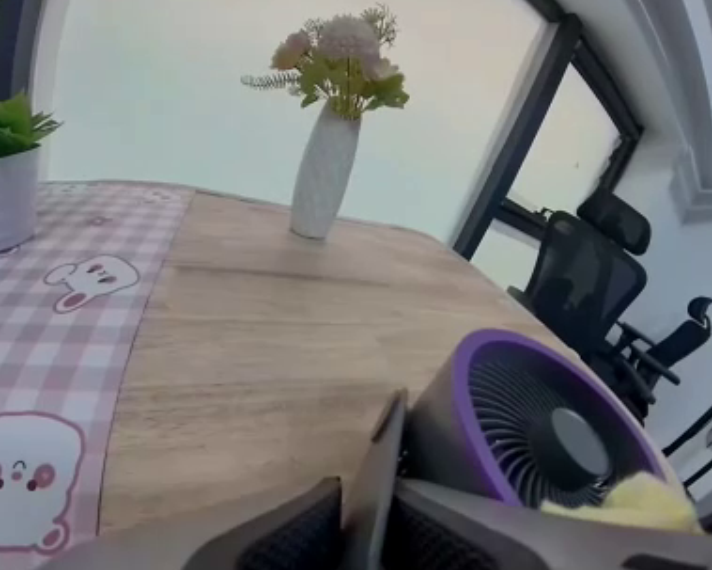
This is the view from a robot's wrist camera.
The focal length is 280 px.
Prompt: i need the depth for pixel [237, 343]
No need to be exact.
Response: 20cm

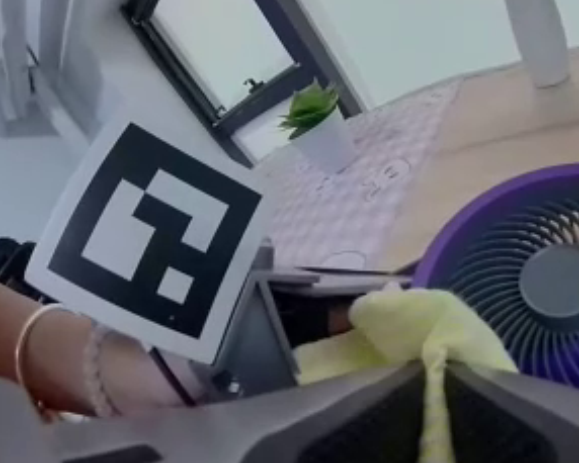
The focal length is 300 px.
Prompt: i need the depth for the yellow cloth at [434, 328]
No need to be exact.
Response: 11cm

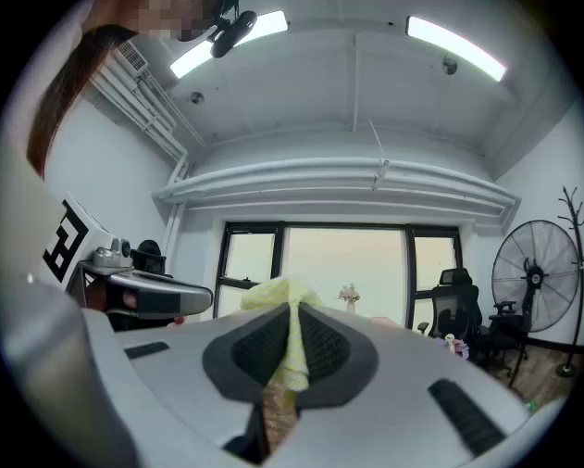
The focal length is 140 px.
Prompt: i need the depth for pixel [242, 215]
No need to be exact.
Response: 180cm

